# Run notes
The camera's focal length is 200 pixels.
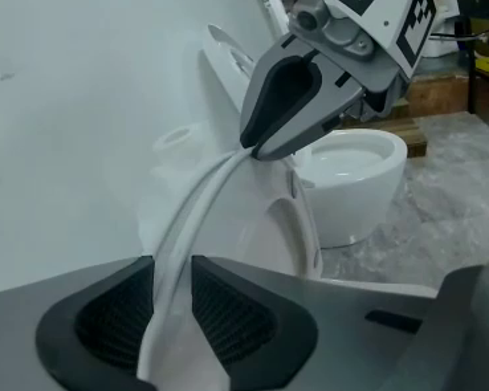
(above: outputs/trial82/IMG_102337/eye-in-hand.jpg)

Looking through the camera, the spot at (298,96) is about 19.8 cm away.
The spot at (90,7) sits 23.2 cm from the camera.
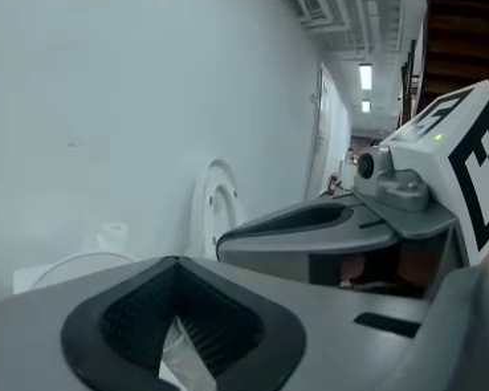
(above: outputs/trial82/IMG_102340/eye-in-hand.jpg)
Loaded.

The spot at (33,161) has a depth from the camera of 36.6 cm.
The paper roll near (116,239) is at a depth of 47.5 cm.
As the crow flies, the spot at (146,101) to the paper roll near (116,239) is 52.6 cm.
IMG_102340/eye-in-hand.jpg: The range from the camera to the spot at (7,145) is 28.4 cm.
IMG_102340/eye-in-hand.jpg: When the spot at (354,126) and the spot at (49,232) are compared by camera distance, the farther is the spot at (354,126).
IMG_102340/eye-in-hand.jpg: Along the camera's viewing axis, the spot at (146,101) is 64.4 cm out.
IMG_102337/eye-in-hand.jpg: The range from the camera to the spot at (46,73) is 18.8 cm.
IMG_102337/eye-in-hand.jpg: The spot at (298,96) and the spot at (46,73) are 40.4 cm apart.
